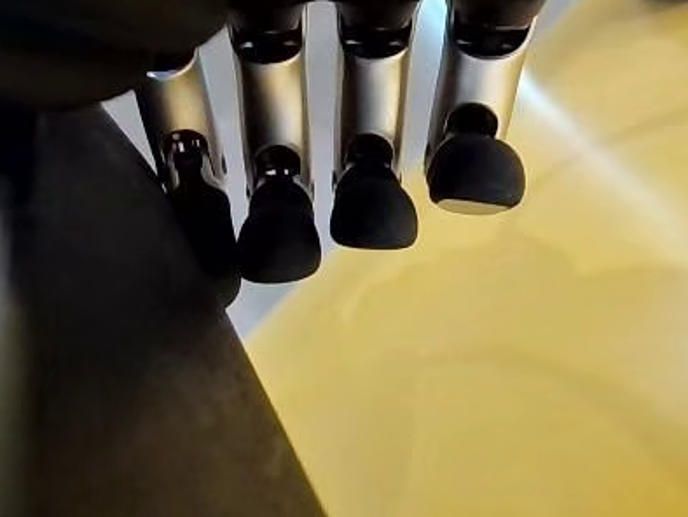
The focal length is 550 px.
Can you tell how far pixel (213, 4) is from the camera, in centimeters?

6.2

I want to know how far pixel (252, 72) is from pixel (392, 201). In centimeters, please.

3.7

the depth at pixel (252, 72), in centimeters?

9.6

